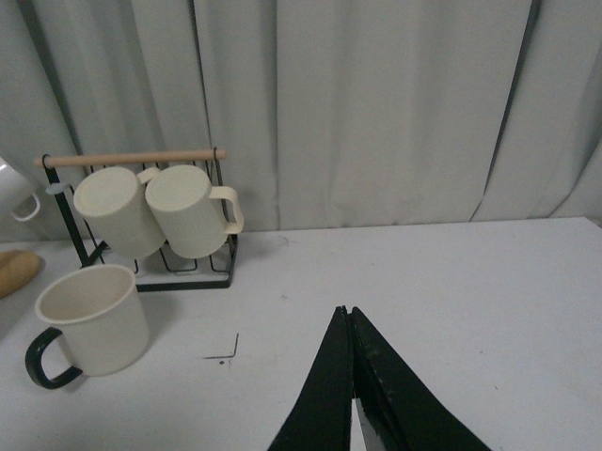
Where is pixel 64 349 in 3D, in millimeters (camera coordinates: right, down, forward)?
(-236, 119, 370)

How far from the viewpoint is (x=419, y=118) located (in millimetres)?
536

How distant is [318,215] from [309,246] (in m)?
0.06

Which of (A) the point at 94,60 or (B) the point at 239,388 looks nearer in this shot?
(B) the point at 239,388

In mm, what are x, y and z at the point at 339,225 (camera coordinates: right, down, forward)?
(65, -9, 652)

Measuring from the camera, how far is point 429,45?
48.1 cm

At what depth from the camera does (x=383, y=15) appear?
0.46m

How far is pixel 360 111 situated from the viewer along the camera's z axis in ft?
1.73

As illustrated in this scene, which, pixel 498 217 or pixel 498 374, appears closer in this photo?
pixel 498 374

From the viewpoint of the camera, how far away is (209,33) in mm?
454

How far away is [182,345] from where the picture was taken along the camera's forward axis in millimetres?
435

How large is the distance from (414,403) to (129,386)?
1.319ft

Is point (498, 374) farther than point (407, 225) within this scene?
No

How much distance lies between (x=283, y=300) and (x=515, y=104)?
1.395 feet

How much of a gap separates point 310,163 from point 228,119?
0.451 feet

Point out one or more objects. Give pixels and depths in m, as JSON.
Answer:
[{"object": "cup", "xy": [89, 318], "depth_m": 0.349}]

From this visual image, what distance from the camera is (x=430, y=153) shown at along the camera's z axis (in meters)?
0.57

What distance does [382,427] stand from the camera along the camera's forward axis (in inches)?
2.68
